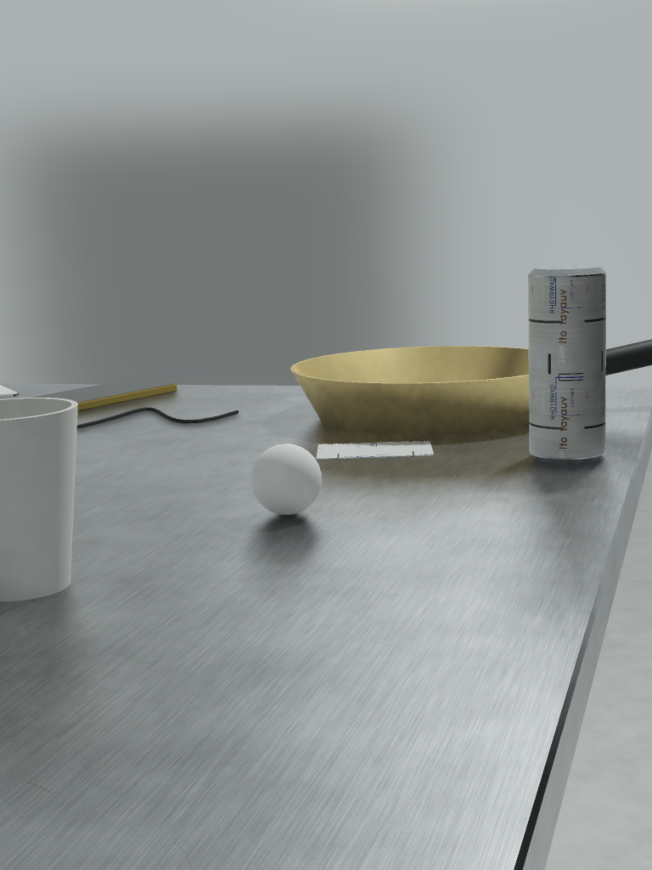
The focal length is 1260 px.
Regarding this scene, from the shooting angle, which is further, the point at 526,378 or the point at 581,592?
the point at 526,378

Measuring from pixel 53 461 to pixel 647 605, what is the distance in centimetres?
234.3

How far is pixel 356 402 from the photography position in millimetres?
1001

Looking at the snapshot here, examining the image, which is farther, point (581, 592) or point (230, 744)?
point (581, 592)

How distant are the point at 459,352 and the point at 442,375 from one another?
0.092 feet

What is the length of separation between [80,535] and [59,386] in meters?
0.64

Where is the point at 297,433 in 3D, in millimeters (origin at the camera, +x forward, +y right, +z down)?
(1027, -23, -1)

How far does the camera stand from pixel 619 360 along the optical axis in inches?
42.17

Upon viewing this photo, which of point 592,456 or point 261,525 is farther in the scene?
point 592,456

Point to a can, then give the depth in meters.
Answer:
(567, 364), 0.857 meters

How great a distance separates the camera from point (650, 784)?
6.358 feet

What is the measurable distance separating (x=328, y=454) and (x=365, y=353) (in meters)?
0.27

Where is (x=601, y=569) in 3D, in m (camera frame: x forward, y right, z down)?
(0.630, 0.138, 0.067)

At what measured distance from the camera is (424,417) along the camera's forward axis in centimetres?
98.8

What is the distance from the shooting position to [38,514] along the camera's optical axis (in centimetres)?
60.9

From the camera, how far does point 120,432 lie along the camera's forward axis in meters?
1.07

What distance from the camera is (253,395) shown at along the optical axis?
1238 mm

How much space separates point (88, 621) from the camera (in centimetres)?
58.1
